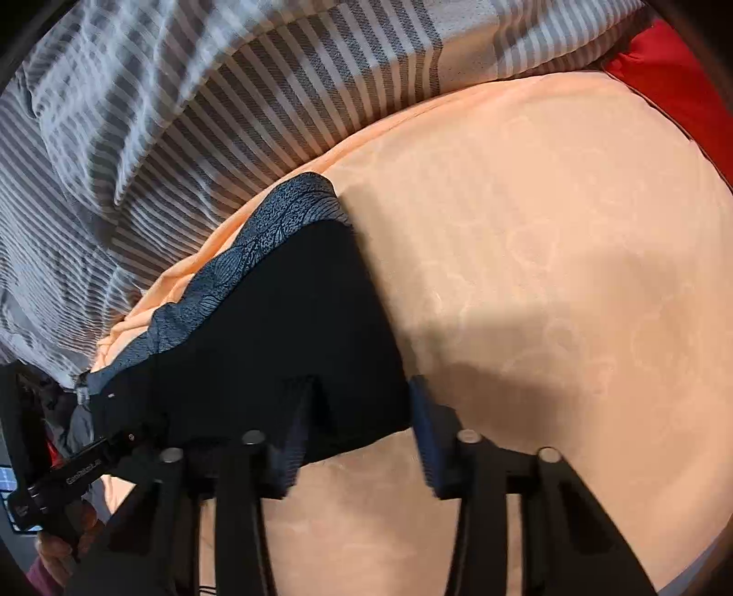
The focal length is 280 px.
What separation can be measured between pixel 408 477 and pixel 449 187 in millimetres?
201

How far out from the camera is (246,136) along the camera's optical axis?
0.18 m

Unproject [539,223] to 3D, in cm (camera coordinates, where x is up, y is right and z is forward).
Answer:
(5.7, 11.8, 15.4)

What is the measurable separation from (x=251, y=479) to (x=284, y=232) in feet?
0.52

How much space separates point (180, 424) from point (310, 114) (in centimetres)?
25.9

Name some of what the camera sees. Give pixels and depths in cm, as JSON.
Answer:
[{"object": "pants", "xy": [275, 330], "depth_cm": 17.0}, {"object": "peach sheet", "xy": [550, 275], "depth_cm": 14.6}]

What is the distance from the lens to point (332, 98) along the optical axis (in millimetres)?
179

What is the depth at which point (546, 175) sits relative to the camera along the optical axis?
0.16m

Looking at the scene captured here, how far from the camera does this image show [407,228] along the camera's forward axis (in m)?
0.19

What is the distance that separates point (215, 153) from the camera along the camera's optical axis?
18.3 cm

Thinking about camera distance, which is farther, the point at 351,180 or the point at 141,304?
the point at 141,304

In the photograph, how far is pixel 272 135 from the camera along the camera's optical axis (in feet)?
0.63

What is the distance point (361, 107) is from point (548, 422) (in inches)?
10.51

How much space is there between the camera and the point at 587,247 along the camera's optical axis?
13.8cm

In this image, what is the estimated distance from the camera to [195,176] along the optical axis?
193 millimetres

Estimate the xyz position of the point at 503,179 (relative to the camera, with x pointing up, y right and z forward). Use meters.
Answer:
(0.096, 0.104, 0.172)

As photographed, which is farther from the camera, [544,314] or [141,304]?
[141,304]

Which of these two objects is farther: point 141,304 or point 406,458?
point 141,304
